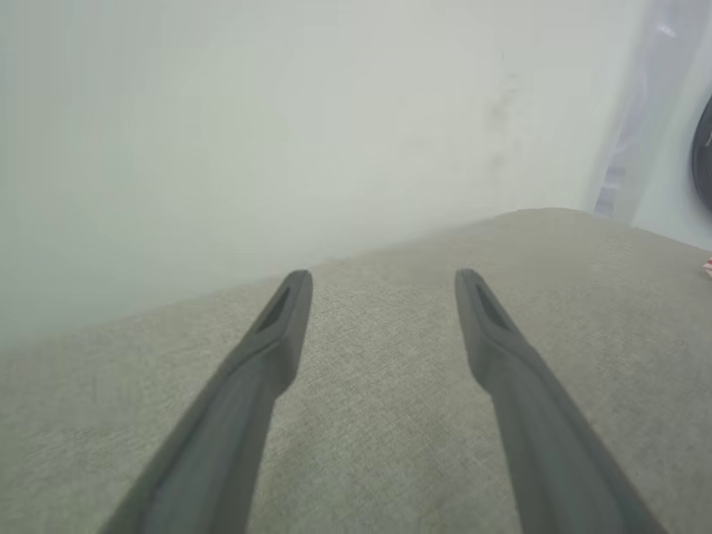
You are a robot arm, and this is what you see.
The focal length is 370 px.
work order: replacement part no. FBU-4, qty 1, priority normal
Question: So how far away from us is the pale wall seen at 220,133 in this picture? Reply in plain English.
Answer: 380mm.

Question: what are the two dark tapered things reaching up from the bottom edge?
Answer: they look like the two fingers of the gripper.

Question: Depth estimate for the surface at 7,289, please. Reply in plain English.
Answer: I'd say 339mm.

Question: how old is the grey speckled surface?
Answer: can't tell from a photo

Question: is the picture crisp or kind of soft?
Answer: it's kind of soft and hazy, with not much fine detail.

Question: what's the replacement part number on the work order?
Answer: FBU-4

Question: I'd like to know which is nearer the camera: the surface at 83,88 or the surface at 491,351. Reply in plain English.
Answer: The surface at 491,351, by the look of it.

